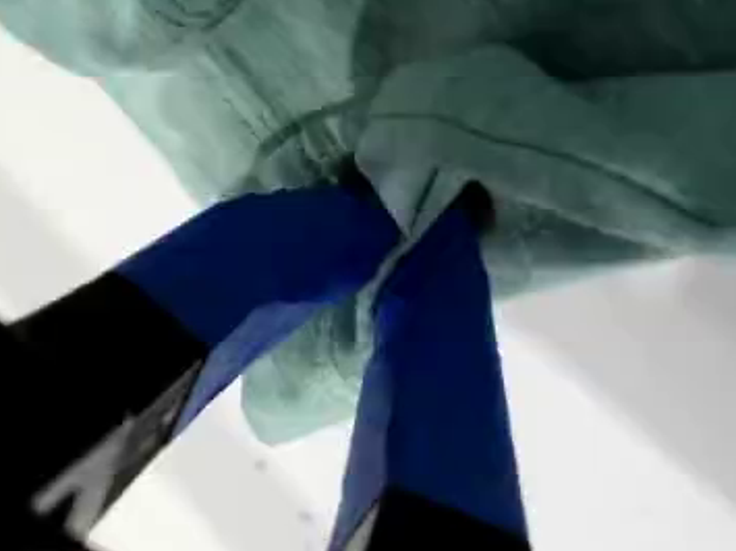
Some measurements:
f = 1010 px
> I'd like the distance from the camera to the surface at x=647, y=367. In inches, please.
About 6.0 inches from the camera.
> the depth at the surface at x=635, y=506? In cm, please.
The surface at x=635, y=506 sits about 17.0 centimeters away.
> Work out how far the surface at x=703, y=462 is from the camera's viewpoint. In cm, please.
It's roughly 15.5 centimeters from the lens.
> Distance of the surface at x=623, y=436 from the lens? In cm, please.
The depth is 16.3 centimeters.
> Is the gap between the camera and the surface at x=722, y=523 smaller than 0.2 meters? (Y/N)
Y
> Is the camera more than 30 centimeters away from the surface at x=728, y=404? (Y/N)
N
